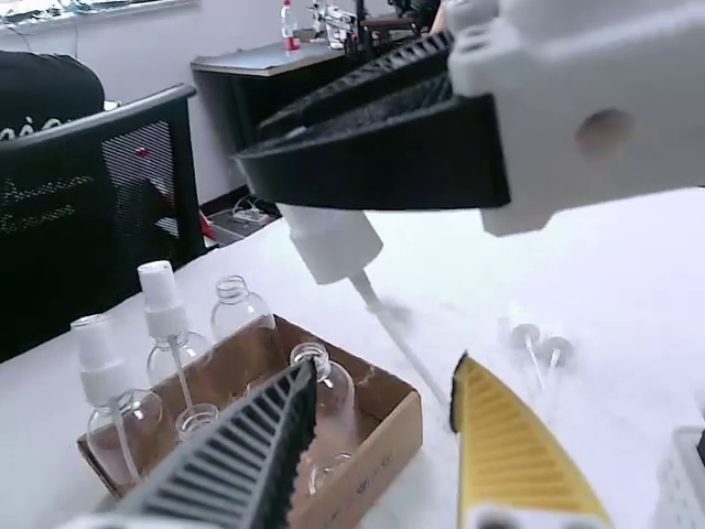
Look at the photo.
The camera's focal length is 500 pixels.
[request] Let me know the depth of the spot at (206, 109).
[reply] 253.3cm
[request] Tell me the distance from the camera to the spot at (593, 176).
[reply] 8.2cm
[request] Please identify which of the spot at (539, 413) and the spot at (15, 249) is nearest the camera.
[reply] the spot at (539, 413)
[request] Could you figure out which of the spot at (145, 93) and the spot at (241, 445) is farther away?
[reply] the spot at (145, 93)
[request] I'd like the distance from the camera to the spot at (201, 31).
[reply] 240.1cm
